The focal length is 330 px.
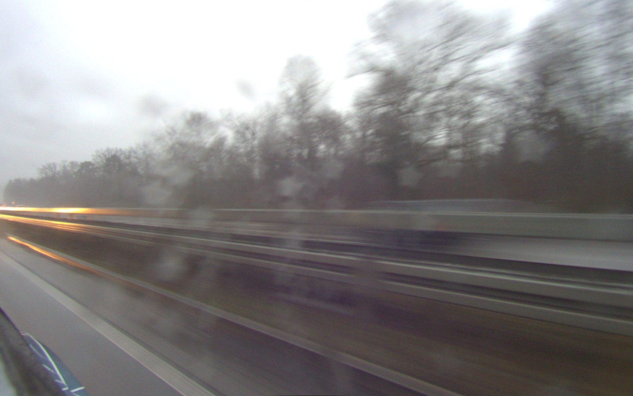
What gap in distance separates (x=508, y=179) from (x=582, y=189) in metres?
4.42

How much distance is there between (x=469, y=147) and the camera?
2426cm

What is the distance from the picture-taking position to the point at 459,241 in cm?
319

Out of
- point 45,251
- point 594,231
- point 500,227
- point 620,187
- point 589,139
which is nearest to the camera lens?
point 594,231

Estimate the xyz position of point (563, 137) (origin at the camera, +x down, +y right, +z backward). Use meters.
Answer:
(-3.99, 17.30, -22.61)

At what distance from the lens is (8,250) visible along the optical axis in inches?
444

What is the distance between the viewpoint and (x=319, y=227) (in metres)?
4.31

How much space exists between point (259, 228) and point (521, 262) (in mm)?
3355

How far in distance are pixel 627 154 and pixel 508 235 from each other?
112 ft

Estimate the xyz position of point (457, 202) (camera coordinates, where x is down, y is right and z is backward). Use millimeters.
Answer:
(52, 1442, -3252)

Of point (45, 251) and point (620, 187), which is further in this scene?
point (620, 187)

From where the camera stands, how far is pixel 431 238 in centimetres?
335

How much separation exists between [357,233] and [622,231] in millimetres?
2303

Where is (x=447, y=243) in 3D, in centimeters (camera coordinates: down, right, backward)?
(45, 135, -327)

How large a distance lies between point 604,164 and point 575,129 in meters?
3.27

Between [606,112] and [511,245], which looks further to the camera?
[606,112]

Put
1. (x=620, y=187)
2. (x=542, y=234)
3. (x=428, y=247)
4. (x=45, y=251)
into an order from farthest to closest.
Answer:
1. (x=620, y=187)
2. (x=45, y=251)
3. (x=428, y=247)
4. (x=542, y=234)

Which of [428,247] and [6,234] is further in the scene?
[6,234]

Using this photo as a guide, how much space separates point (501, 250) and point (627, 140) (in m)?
34.0

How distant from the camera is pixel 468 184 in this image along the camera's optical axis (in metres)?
37.8

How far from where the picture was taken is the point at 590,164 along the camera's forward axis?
2614 cm

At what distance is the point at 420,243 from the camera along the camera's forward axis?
3494 mm

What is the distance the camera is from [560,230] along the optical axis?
2.66 metres
